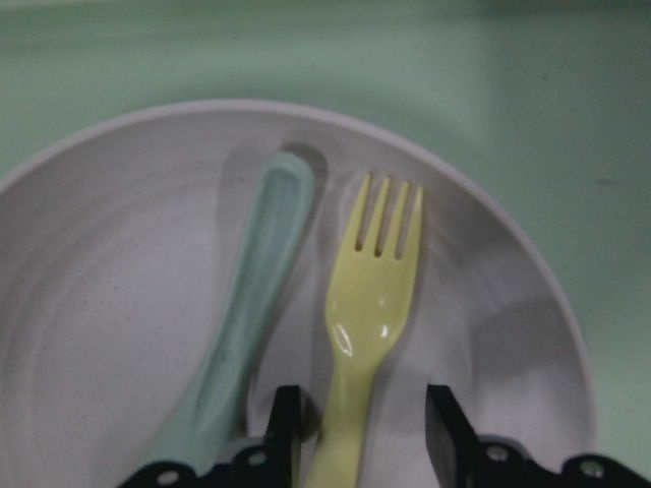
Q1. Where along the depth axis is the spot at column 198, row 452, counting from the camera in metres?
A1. 0.149 meters

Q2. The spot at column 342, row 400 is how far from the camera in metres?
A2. 0.145 meters

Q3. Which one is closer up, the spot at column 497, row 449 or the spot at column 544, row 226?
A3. the spot at column 497, row 449

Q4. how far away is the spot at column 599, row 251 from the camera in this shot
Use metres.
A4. 0.151 meters

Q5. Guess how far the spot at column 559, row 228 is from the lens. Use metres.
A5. 0.149 meters

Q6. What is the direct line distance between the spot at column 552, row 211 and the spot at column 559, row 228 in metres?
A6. 0.006 meters

